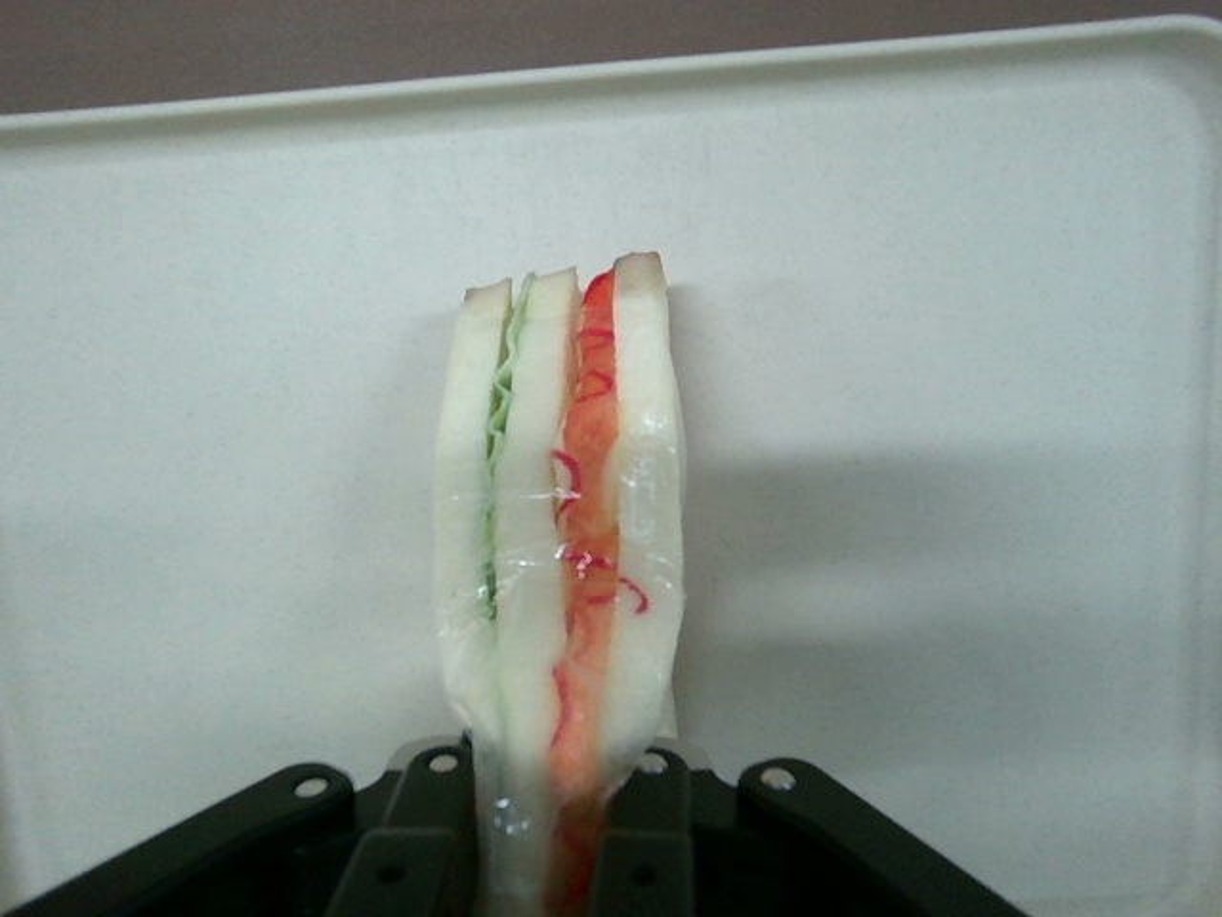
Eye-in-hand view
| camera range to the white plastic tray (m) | 0.206 |
